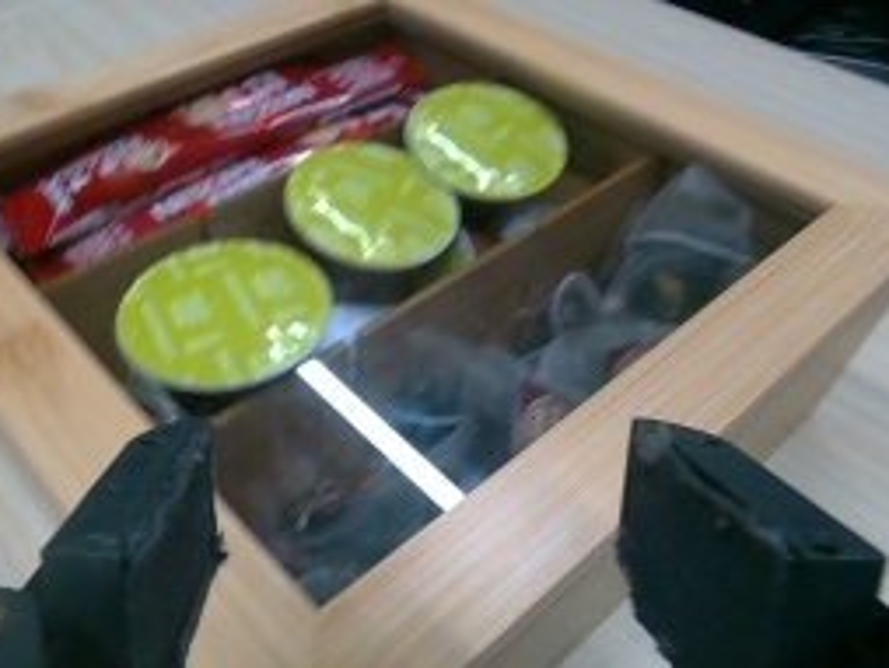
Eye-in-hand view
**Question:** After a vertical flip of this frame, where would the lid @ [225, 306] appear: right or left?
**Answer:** Left.

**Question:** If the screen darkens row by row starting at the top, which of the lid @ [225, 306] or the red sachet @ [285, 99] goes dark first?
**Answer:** The red sachet.

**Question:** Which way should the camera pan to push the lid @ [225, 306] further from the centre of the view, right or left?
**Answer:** Right.

